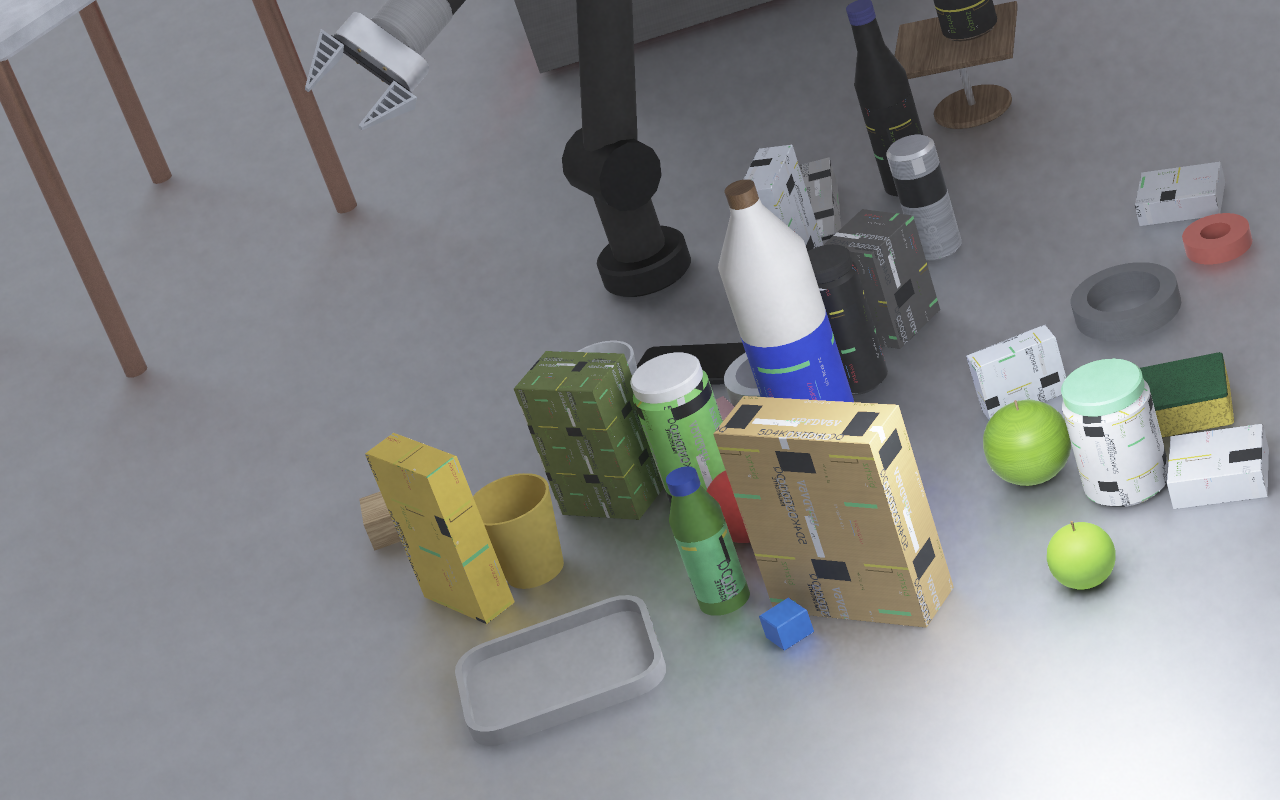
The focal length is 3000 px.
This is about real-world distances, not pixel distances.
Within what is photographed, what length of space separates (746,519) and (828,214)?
688 mm

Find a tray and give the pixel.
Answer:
(559, 670)

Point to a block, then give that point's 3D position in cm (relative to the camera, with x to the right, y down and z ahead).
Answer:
(786, 624), at (13.5, 20.7, 276.0)

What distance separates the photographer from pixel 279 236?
3.839m

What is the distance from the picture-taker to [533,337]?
11.203 feet

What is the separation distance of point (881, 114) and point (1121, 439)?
2.428 ft

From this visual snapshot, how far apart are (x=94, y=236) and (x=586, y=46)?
984 millimetres

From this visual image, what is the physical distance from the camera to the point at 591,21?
329.6 centimetres

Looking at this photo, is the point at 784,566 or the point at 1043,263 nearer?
the point at 784,566

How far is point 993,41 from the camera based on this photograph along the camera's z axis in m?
3.476

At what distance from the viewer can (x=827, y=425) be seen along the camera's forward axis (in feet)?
8.779

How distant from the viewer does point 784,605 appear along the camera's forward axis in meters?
2.782

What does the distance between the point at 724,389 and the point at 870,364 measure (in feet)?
0.607

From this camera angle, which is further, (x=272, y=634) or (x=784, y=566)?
(x=272, y=634)

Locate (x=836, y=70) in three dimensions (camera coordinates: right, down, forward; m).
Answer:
(0.246, -0.413, 3.760)

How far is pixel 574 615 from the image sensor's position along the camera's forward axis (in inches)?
113.85

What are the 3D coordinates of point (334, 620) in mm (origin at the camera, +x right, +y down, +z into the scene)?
(-310, 224, 3042)

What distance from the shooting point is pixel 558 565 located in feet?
9.805

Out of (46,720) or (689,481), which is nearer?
(689,481)
